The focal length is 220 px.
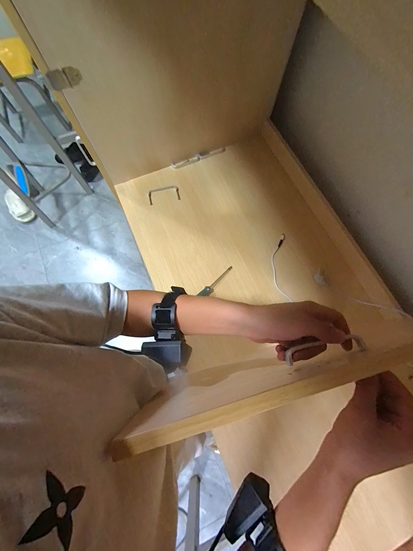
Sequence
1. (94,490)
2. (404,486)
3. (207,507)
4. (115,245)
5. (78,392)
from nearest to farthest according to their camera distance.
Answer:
(94,490)
(78,392)
(404,486)
(207,507)
(115,245)

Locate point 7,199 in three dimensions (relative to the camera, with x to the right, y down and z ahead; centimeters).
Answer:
(-129.8, -49.6, 145.5)

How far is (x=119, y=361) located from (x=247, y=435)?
43.7 centimetres

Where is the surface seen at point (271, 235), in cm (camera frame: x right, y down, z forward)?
(21.2, -13.1, 72.5)

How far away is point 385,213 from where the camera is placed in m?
0.650

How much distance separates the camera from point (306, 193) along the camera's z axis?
74.8cm

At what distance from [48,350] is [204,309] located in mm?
176

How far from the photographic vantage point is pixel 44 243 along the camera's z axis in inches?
60.29

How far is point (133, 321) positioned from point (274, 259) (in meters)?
0.505

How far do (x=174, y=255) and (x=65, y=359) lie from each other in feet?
1.678

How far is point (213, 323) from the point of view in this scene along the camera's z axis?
0.305m

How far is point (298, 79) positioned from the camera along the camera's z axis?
65.8 centimetres

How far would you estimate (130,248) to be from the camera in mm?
1477

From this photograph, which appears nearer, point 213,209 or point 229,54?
point 229,54

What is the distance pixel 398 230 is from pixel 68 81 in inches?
35.20

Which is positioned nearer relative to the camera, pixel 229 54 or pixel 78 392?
pixel 78 392

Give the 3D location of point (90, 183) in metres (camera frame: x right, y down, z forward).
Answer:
(-0.867, -0.689, 1.674)

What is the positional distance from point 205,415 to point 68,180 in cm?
185.9

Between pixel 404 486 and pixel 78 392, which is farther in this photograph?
pixel 404 486

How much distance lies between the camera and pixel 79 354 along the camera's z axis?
247 millimetres

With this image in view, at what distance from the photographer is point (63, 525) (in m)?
0.142

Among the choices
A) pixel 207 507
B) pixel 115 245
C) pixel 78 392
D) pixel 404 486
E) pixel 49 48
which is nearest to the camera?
pixel 78 392

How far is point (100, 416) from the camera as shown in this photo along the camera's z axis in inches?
8.93
